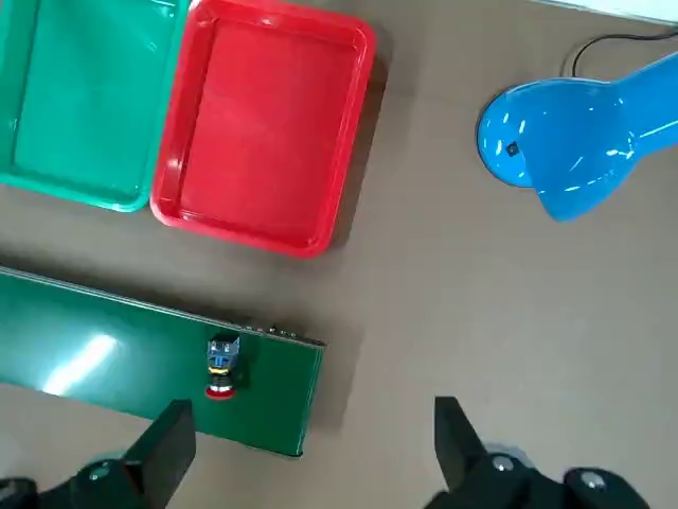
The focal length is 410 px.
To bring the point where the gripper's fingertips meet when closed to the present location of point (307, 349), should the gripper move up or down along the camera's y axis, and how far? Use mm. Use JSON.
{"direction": "down", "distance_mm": 67}

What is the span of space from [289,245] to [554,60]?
44.7 cm

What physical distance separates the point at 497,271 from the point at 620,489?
0.526 metres

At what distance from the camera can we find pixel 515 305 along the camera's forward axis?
587mm

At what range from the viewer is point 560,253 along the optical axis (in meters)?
0.579

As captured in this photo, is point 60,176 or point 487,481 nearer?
point 487,481

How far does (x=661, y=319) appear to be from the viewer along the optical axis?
0.576 m

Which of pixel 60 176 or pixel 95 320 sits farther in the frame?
pixel 60 176

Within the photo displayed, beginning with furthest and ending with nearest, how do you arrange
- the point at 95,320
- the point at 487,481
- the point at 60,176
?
the point at 60,176
the point at 95,320
the point at 487,481

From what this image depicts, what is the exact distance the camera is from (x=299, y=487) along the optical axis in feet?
2.039

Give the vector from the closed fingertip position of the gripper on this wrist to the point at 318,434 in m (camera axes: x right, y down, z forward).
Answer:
(-0.025, 0.213, 0.459)

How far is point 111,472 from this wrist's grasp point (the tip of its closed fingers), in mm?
75

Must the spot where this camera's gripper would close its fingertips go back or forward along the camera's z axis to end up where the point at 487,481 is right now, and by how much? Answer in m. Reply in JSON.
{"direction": "back", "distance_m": 0.066}

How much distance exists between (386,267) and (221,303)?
9.80 inches

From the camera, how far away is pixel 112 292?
24.41 inches

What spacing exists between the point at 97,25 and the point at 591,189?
2.230 ft

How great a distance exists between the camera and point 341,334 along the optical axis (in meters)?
0.604

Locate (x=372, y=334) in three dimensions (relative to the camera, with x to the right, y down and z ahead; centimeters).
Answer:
(4.7, 11.4, 60.1)

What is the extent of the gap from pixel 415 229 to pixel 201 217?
12.29 inches

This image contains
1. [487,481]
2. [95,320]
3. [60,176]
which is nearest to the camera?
[487,481]

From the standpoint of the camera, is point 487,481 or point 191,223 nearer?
point 487,481

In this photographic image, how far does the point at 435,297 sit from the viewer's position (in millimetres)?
593

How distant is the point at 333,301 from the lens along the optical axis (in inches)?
23.68

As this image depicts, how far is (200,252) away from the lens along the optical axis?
60.8cm

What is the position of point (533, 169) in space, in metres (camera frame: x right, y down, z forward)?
(0.133, -0.060, 0.281)

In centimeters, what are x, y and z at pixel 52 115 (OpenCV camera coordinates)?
(-43.0, -21.1, 60.8)

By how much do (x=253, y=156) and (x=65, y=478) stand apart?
1.922 feet
